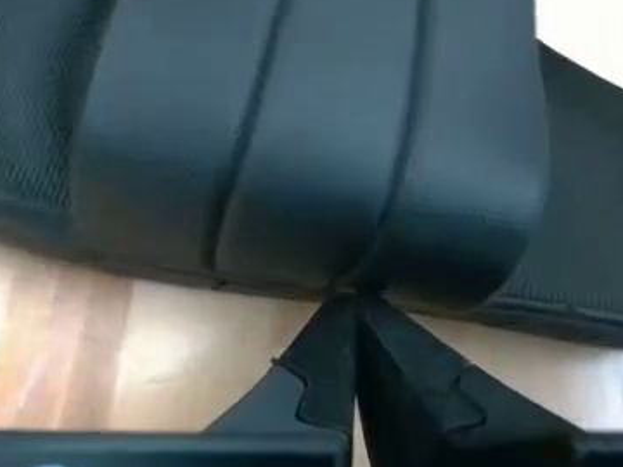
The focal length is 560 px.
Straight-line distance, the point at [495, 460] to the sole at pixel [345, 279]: 0.062 m.
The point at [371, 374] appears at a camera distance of 0.086 m.
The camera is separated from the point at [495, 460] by 0.046 m.
